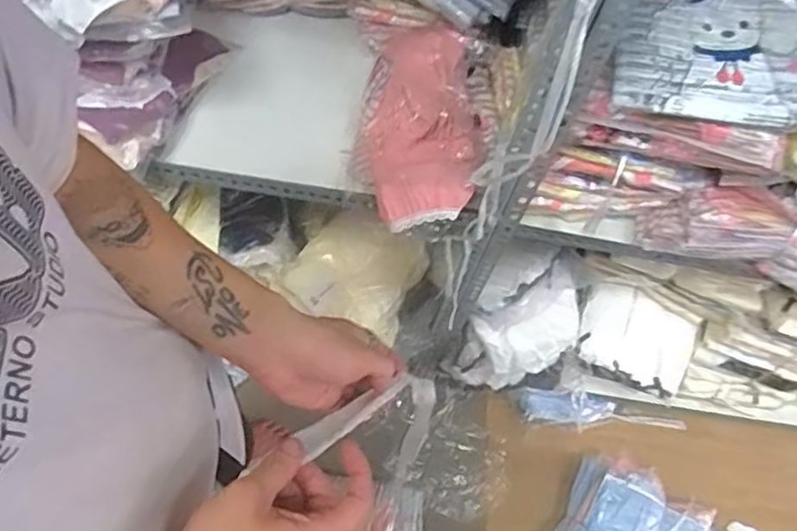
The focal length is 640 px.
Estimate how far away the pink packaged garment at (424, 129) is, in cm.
90.1
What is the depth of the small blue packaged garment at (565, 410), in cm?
147.2
